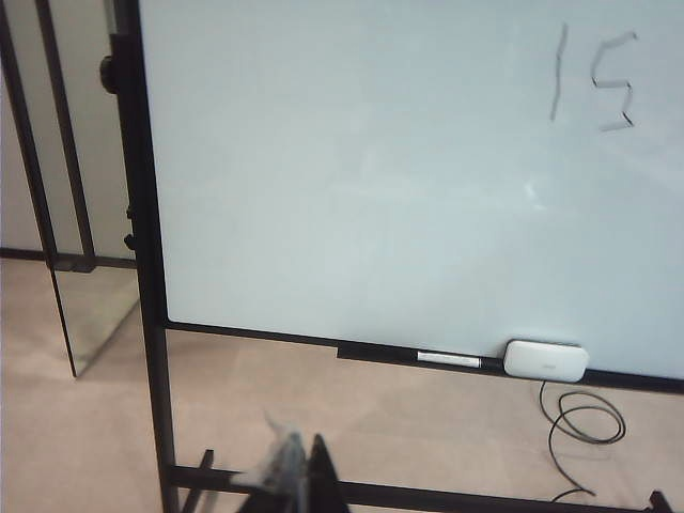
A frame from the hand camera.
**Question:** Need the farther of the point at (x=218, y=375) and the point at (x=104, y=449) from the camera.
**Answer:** point at (x=218, y=375)

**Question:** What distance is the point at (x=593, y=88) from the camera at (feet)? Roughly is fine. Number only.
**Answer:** 2

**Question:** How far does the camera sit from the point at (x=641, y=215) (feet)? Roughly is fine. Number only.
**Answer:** 2

